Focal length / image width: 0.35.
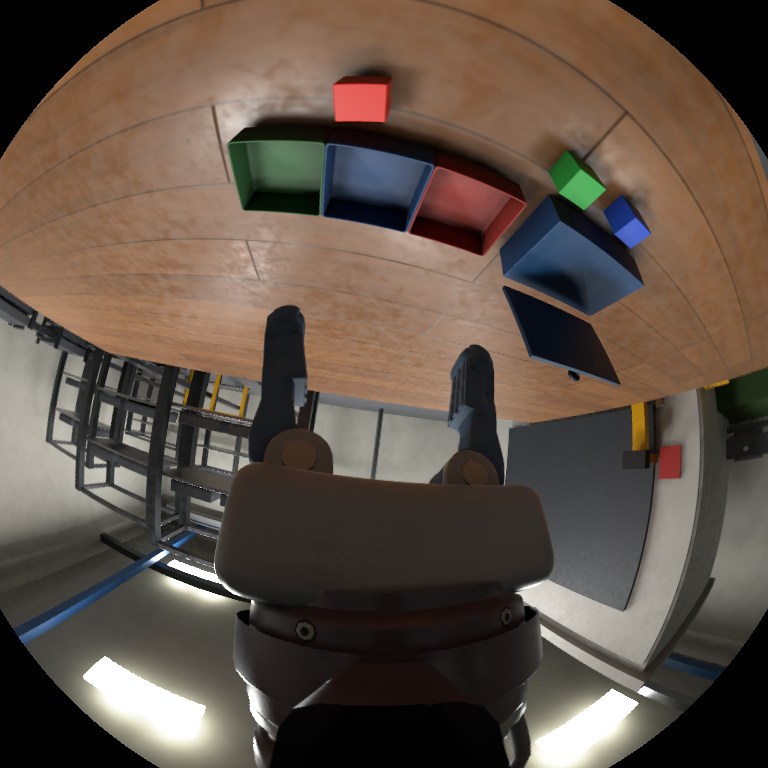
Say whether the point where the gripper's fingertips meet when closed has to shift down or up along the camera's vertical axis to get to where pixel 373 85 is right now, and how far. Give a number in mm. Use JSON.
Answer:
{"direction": "up", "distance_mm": 243}

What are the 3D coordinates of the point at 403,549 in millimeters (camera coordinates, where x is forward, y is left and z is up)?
(41, -3, -29)

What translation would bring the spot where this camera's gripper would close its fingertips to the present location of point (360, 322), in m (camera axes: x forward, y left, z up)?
(0.598, 0.064, 0.149)

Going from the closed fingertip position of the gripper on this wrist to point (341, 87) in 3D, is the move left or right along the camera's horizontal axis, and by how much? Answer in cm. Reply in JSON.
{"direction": "left", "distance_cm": 3.8}

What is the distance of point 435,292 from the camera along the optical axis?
21.12 inches

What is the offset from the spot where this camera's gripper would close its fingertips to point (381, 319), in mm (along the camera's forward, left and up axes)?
(567, 6, 150)

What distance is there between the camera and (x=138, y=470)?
76.64 inches

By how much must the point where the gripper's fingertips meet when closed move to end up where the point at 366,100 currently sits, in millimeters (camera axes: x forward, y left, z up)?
(24, 16, 240)

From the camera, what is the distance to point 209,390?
762.4 cm

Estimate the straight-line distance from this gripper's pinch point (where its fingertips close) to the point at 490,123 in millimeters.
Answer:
293

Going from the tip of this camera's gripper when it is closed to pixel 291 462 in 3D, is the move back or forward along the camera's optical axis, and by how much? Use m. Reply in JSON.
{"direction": "back", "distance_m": 0.060}

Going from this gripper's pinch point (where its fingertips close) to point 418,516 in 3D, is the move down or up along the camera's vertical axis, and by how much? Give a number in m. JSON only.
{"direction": "down", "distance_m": 0.044}

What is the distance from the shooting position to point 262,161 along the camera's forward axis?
24.3cm

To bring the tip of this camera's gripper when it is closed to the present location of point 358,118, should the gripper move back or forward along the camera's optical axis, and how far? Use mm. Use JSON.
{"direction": "forward", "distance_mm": 45}

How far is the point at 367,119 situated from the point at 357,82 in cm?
4.3

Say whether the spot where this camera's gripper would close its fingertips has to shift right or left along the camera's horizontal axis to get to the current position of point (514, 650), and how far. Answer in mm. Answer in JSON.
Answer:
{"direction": "right", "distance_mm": 20}

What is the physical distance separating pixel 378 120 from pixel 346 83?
2.04 inches

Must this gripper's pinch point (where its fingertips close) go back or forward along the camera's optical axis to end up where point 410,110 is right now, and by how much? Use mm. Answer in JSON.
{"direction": "forward", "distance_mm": 57}

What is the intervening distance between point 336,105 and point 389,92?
53 millimetres

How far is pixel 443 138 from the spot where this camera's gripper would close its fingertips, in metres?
0.283
